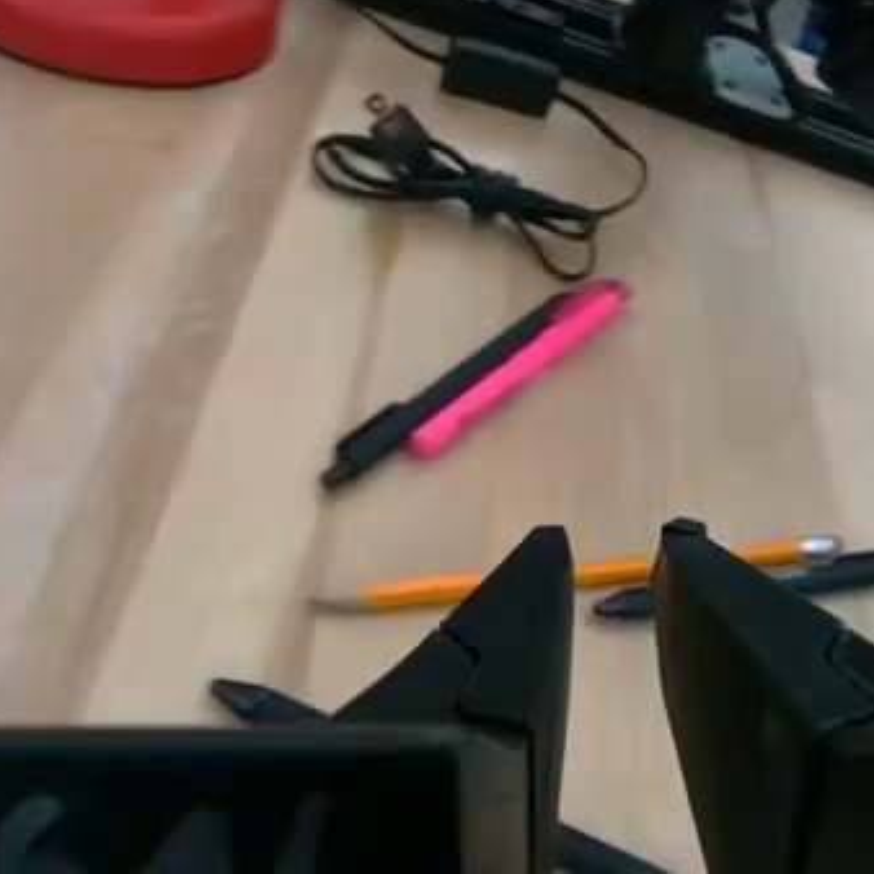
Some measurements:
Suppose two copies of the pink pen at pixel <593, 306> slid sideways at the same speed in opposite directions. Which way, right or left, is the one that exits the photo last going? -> left
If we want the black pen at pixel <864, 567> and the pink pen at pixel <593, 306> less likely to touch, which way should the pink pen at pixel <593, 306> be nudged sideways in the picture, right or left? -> left
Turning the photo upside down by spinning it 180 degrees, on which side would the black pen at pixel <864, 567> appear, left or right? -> left
